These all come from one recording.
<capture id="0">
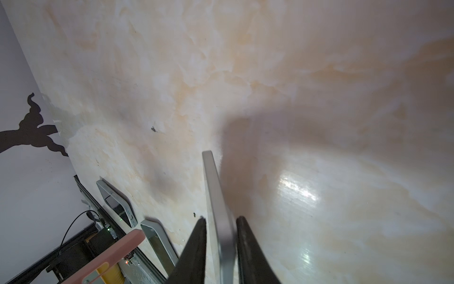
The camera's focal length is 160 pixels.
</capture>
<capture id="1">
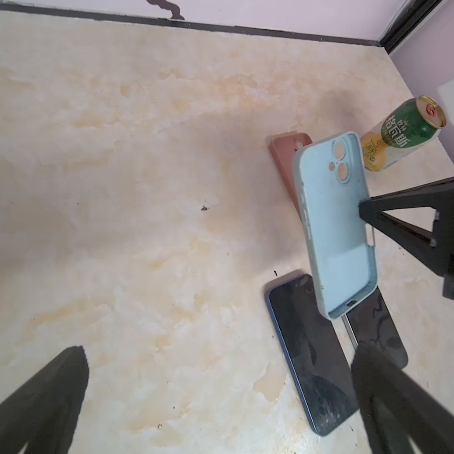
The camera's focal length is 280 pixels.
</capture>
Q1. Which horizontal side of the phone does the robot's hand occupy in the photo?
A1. left

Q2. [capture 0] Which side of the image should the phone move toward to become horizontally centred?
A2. right

